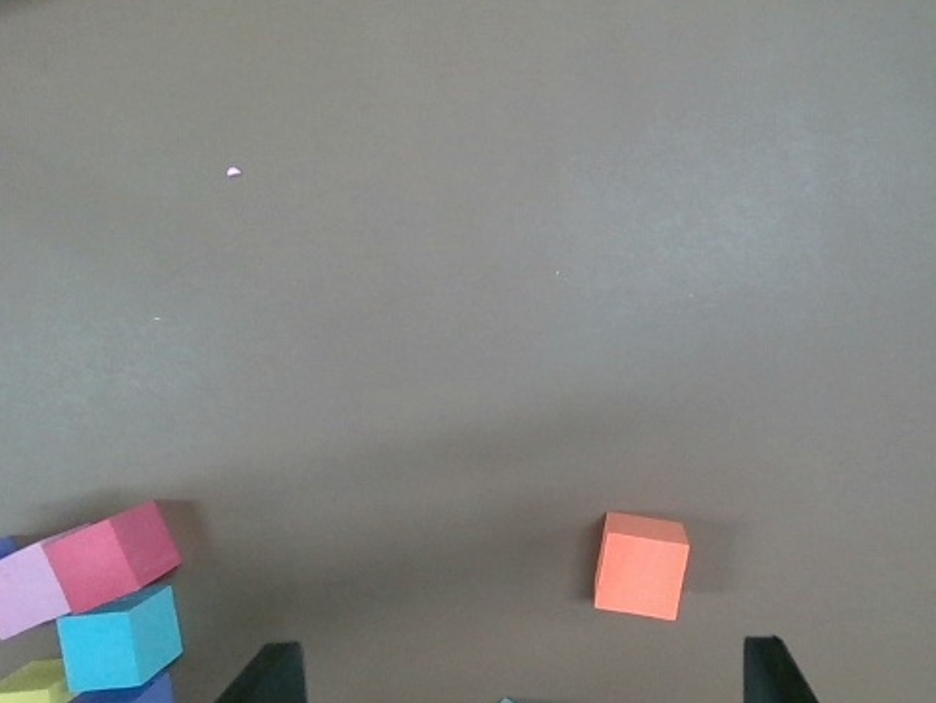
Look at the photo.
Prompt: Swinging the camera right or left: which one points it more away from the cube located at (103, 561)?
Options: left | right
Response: right

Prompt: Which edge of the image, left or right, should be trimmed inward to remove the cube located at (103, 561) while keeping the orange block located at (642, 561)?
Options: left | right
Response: left

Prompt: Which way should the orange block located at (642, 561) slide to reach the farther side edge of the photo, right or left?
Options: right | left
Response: left

